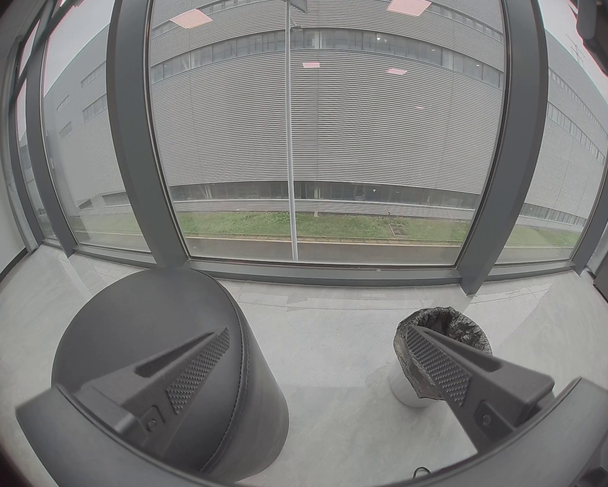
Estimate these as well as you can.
- closer to camera: pixel <405, 155> or pixel <437, 224>?
- Pixel <405, 155>.
- Pixel <481, 285> — depth (centimeters)? A rough figure will do.
- 73 cm.
- Which sits in front relative to the camera, pixel <440, 329> or pixel <217, 82>?
- Pixel <440, 329>.
- Pixel <369, 168> — depth (centimeters)? A rough figure will do.
- 62 cm.
- Guess how far pixel <304, 387> is from the lens. (Unit: centimeters) A rough figure will do.
- 49 cm.
- From pixel <304, 387>, how far is pixel <405, 155> (centimeters)? A rough figure will do.
- 83 cm.
- Say how far pixel <481, 285> is from pixel <217, 82>. (Unit: centimeters) A rough figure will do.
- 147 cm.
